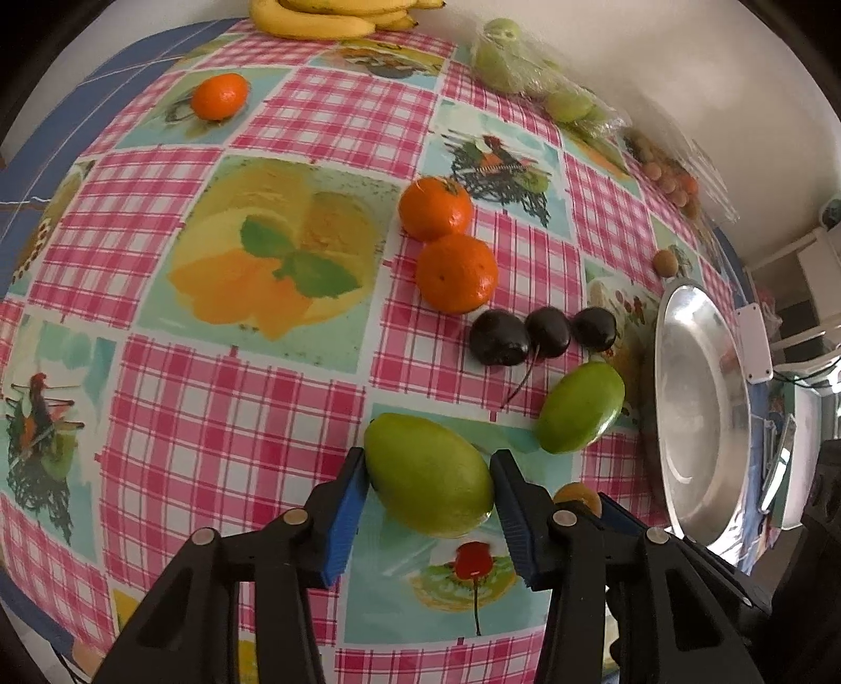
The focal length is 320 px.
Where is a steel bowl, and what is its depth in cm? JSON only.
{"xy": [696, 412], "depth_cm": 22.4}
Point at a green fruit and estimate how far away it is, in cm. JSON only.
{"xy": [430, 478], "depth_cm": 10.1}
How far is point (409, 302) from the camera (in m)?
0.15
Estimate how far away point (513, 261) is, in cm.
18.0
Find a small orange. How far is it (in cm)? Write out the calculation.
Position in the image: (457, 274)
Endpoints: (419, 290), (494, 257)
Span in pixels = √((494 - 419)² + (290 - 257)²) = 82 px
Real span ≈ 3.7 cm
Distance from the camera = focal length × real span / span in pixels = 320 × 3.7 / 82 = 14.4 cm
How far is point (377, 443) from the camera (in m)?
0.11
